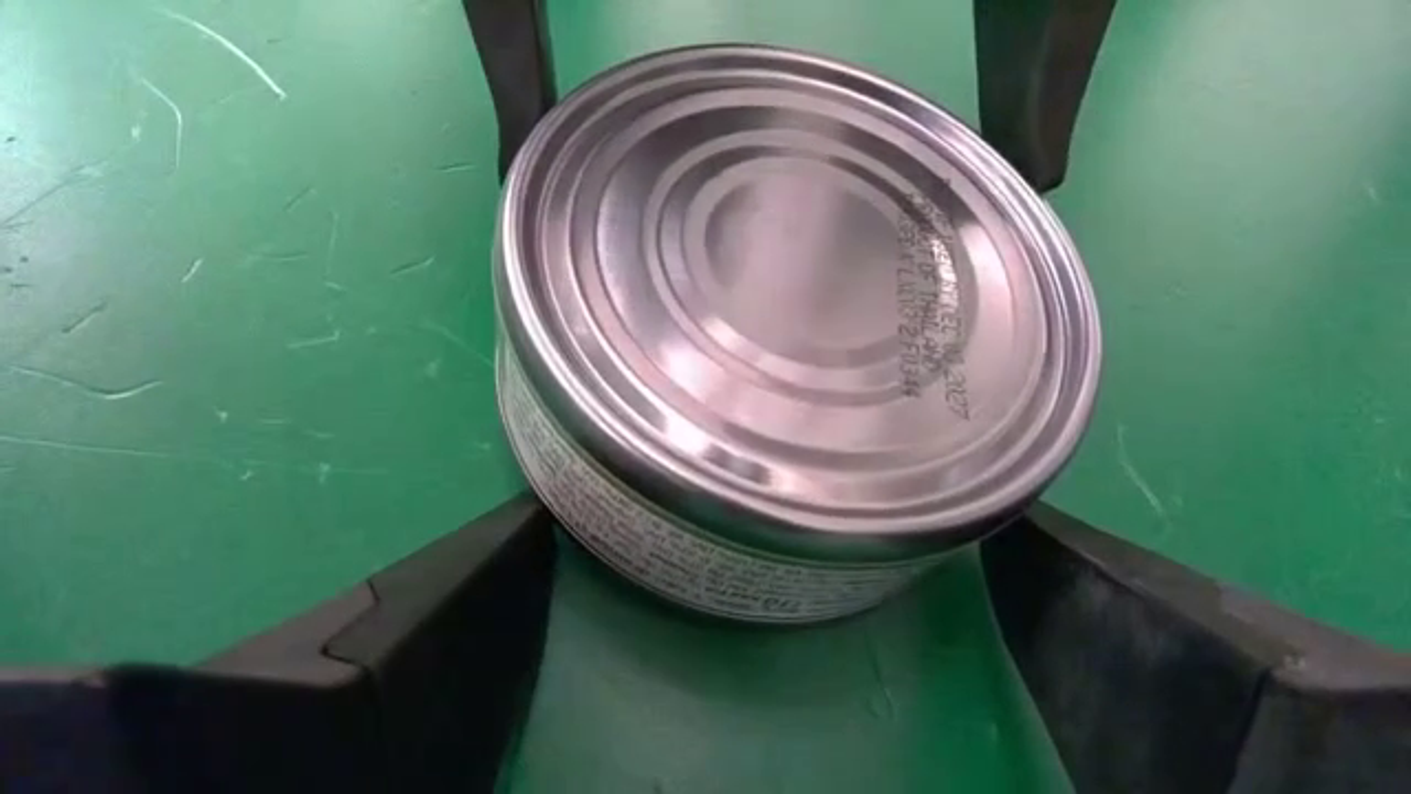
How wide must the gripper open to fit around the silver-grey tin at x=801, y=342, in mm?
79
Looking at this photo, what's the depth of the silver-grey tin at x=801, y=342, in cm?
9.0
